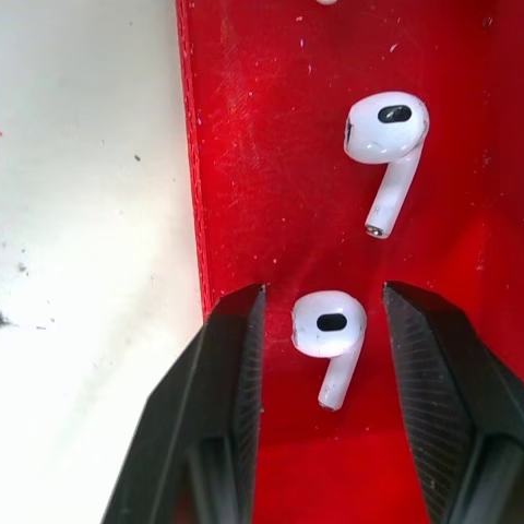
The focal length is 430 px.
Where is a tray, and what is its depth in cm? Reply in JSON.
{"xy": [265, 163], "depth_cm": 11.3}
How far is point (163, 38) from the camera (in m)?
0.10
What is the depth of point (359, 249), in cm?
12.0
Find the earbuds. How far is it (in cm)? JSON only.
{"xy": [328, 324], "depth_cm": 11.0}
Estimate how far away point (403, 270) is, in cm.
12.3
